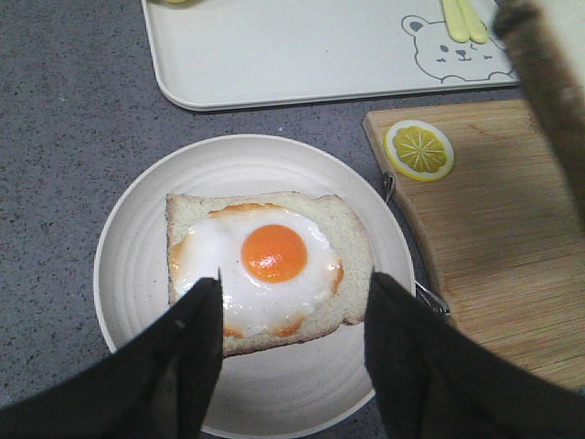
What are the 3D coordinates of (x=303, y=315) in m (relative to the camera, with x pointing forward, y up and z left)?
(0.272, -0.070, -0.006)

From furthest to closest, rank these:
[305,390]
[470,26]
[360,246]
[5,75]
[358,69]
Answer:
[470,26] → [358,69] → [5,75] → [360,246] → [305,390]

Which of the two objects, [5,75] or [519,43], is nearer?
[519,43]

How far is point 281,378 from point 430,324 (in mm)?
202

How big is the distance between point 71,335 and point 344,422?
16.6cm

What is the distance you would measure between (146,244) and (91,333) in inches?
2.39

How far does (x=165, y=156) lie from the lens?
0.30 meters

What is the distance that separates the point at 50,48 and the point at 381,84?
280mm

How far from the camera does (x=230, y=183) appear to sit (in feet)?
1.07

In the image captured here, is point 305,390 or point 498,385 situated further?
point 305,390

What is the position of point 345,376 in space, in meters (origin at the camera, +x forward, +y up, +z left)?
(0.272, -0.107, -0.032)

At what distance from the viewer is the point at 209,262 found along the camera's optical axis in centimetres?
27.0

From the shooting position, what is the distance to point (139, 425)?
0.07 metres

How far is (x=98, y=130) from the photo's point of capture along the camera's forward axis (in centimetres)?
33.3

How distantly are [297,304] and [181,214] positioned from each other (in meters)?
0.09

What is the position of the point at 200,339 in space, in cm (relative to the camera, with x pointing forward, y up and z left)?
(9.7, -3.0, 2.0)

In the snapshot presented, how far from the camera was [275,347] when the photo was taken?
0.879 feet

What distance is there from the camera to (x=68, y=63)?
35.9 centimetres

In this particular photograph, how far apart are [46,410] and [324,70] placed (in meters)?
0.38

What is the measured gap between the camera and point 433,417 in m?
0.08

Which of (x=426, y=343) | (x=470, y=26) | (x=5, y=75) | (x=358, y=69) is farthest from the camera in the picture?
(x=470, y=26)

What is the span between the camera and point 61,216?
29.5cm

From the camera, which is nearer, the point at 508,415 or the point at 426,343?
the point at 508,415
